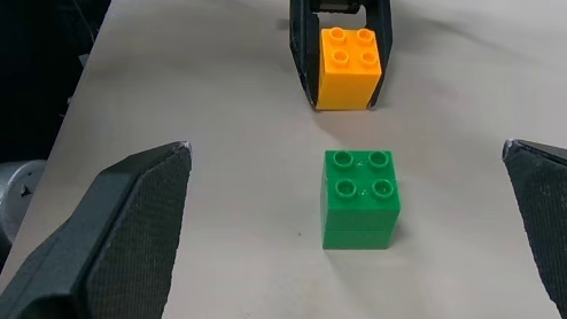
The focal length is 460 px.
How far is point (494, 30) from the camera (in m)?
0.329
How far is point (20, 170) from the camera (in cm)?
25.2
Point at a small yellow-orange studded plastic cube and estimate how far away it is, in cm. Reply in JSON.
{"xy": [350, 71], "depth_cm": 23.9}
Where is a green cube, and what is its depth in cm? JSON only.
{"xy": [360, 200], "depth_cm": 18.5}
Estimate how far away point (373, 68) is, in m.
0.241
